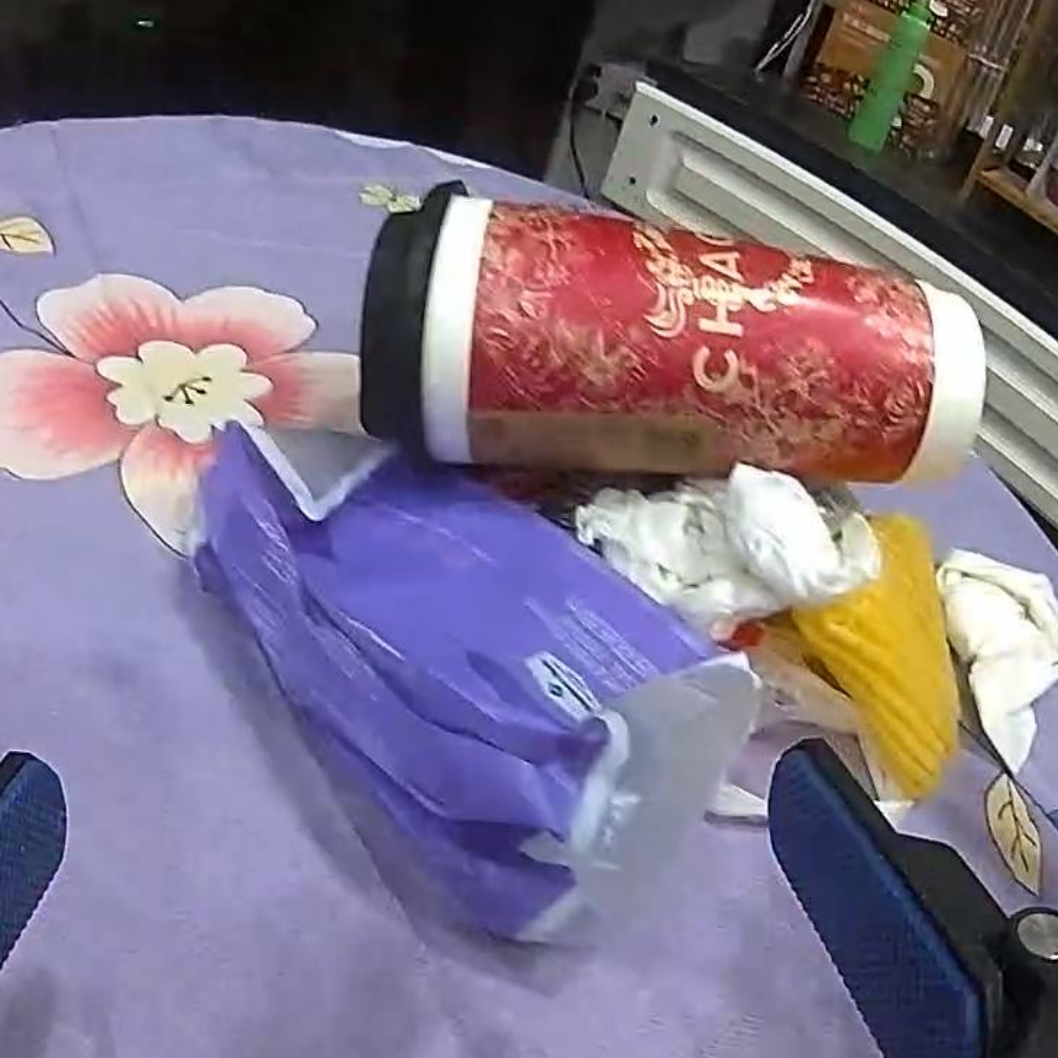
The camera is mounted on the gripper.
**If pixel rows were numbered from the bottom of the photo upward, which of the red paper cup or the yellow ribbed wrapper would sit on a higher-numbered row?**
The red paper cup.

**Would a hand coming straight in from the right edge of the frame pass the yellow ribbed wrapper's horizontal position before reaching the red paper cup's?**
Yes.

**A vertical partition drawn in the image halfway between the yellow ribbed wrapper and the red paper cup splits the picture in two. Which part holds the yellow ribbed wrapper: left or right?**
Right.

**Which has less clearance from the photo's top edge, the red paper cup or the yellow ribbed wrapper?**
The red paper cup.

